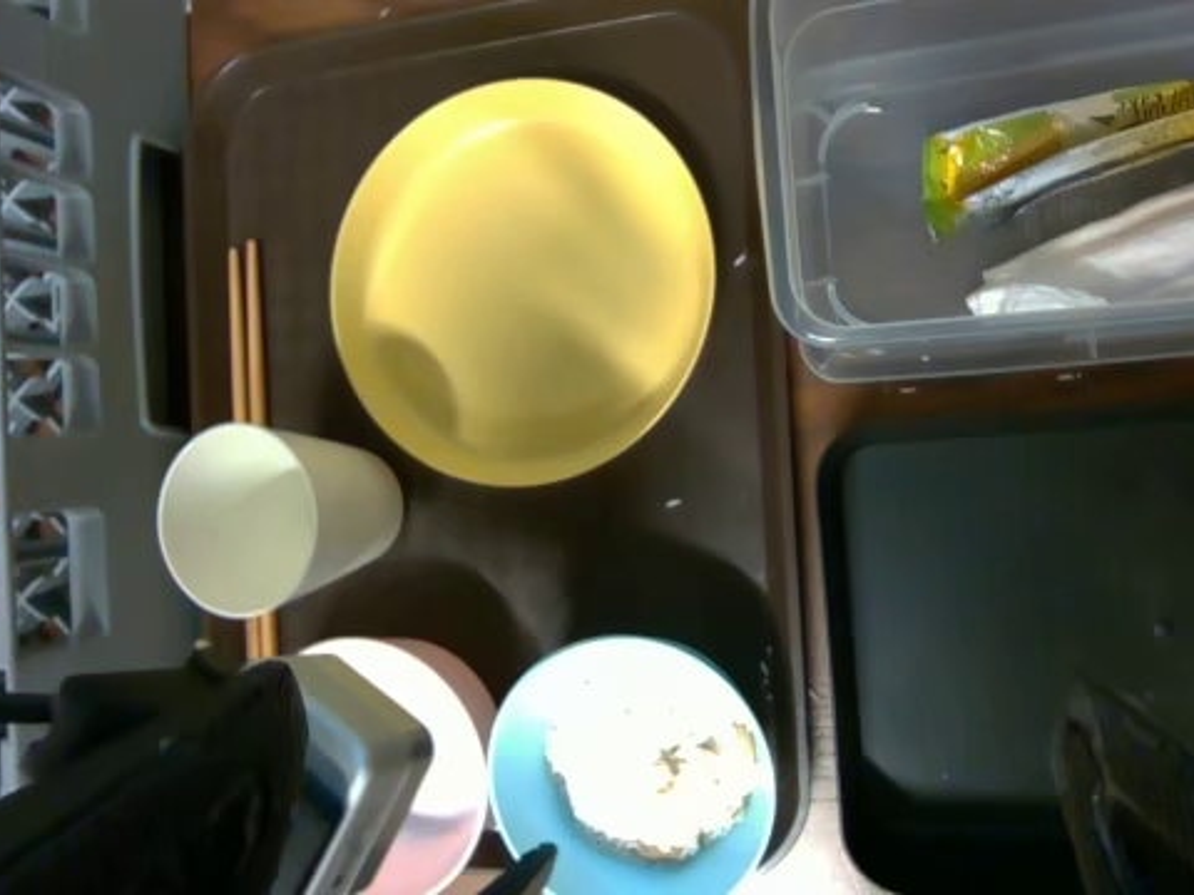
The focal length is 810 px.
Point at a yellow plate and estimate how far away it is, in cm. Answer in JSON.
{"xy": [523, 249], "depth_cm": 38.2}
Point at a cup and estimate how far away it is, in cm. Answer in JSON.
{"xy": [282, 508], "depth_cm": 32.4}
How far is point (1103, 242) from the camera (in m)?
0.31
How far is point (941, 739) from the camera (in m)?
0.34
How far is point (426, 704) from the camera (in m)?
0.39
